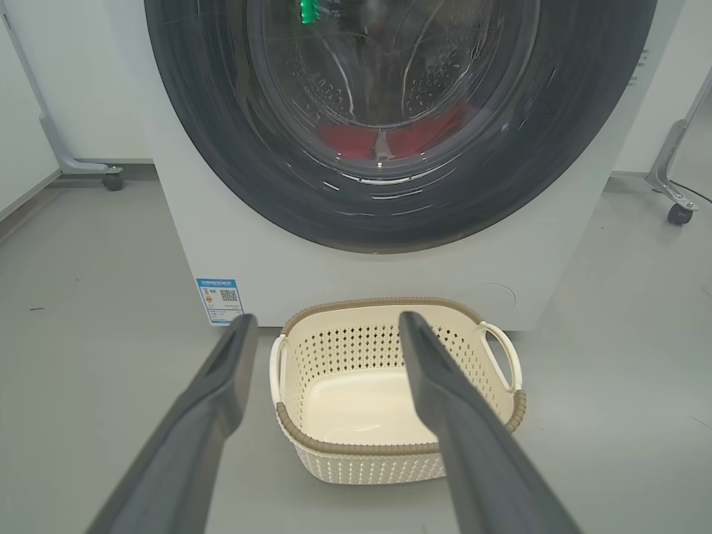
Input: Estimate depth: the washer at pixel (x=262, y=259). I need it in millimetres. No need to be exact. Leave out the unit.
Output: 512
Input: From where the camera is, is the clothes at pixel (x=345, y=137) the more distant one compared to the door at pixel (x=195, y=112)? Yes or no?
Output: yes
Input: the depth at pixel (x=212, y=227) (millimetres)? No need to be exact. Leave out the unit.
Output: 478
Input: Which is at a greater distance from the camera, the blue label at pixel (x=219, y=299) or pixel (x=253, y=215)?
Output: blue label at pixel (x=219, y=299)
Input: Of the two, pixel (x=595, y=55) and pixel (x=34, y=260), which is closest to the camera?
Output: pixel (x=595, y=55)
Input: Pixel (x=592, y=330) is how far from the camera (millimetres)? No need to be exact. Leave out the unit.
Output: 664
